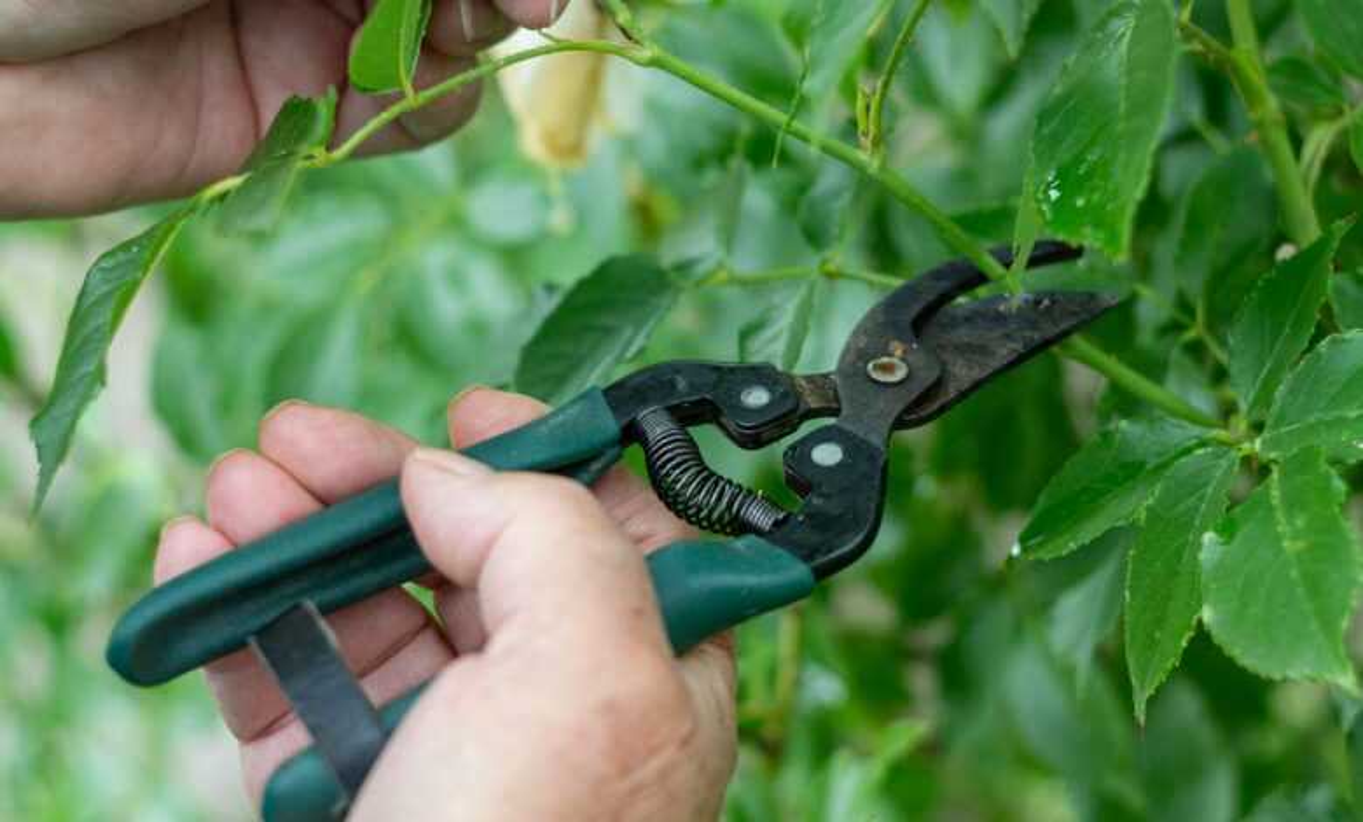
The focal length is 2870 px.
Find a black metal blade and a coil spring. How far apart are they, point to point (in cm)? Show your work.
Black metal blade: pixel (995, 341), depth ≈ 55.3 cm
Coil spring: pixel (699, 483), depth ≈ 52.6 cm
Difference across the image ≈ 6.3 cm
Depth difference = 55.3 - 52.6 = 2.7 cm
Straight-line distance = √(difference across the image² + depth difference²) = √(6.3² + 2.7²) = 6.9 cm
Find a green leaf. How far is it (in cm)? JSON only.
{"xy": [93, 340], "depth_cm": 50.4}
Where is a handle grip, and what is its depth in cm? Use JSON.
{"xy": [332, 555], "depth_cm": 51.4}
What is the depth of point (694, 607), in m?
0.486
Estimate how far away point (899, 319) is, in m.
0.556
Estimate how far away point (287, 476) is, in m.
0.543
